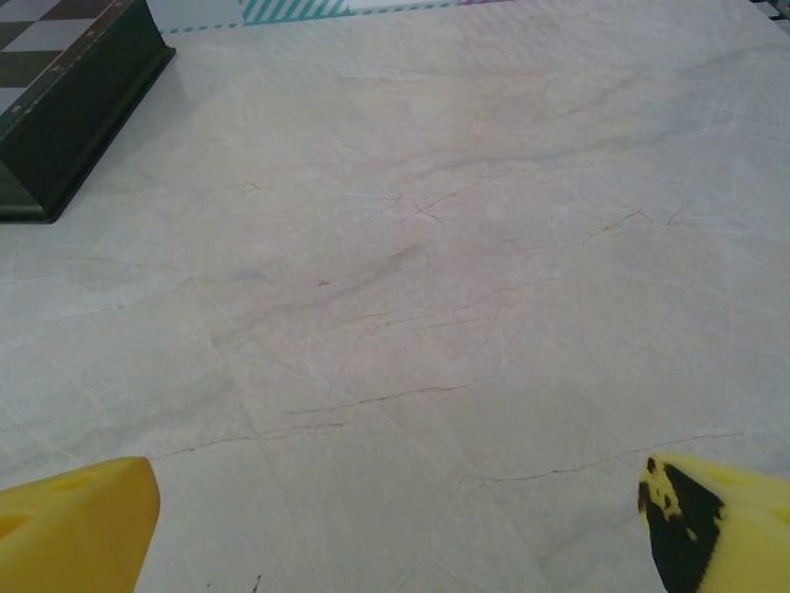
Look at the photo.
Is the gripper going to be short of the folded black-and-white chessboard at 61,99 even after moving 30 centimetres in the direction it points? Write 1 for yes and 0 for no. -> 0
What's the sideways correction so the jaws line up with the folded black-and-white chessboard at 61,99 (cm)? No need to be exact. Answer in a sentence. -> To be in line with the folded black-and-white chessboard at 61,99, the fingertips should slide 17 centimetres to the left.
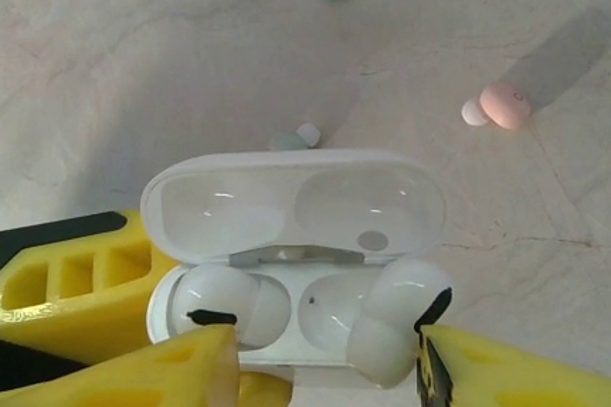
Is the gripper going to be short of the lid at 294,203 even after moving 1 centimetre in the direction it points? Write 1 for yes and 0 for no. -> 1
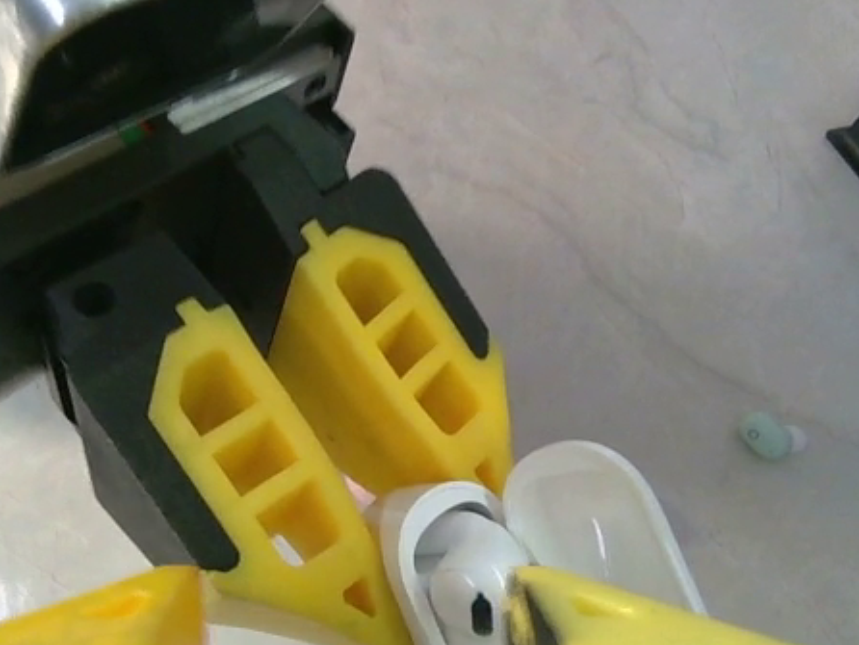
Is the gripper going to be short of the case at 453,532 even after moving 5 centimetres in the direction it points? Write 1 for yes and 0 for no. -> 0
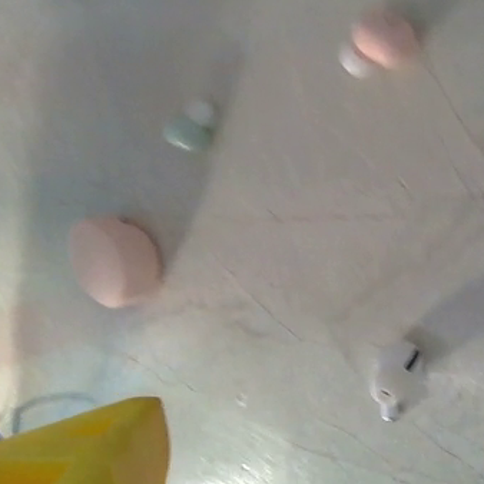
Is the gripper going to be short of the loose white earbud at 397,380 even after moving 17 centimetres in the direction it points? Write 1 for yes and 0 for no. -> 0
